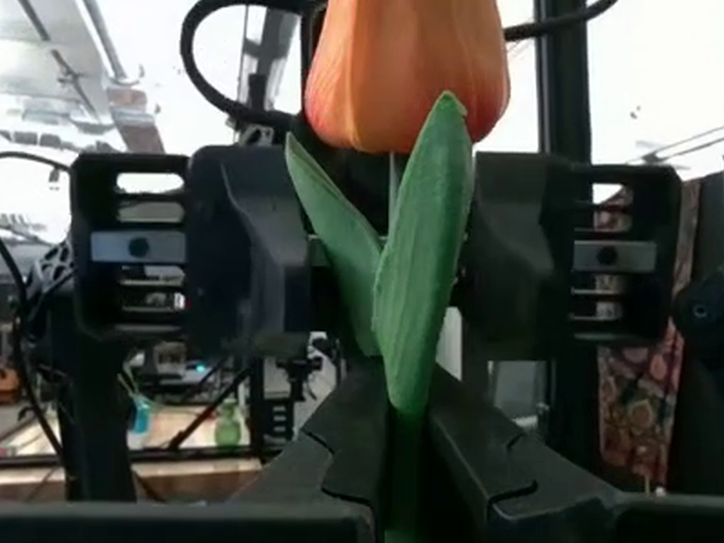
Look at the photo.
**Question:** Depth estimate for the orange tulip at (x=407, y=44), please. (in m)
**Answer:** 0.091m

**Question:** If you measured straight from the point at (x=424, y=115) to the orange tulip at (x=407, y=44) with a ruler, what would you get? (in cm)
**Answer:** 1.1cm

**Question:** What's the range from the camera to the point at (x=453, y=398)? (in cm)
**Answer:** 8.5cm

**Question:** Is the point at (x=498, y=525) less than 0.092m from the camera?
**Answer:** yes

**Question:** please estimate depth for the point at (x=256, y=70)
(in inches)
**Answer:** 106.2in

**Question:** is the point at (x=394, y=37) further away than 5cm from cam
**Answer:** yes

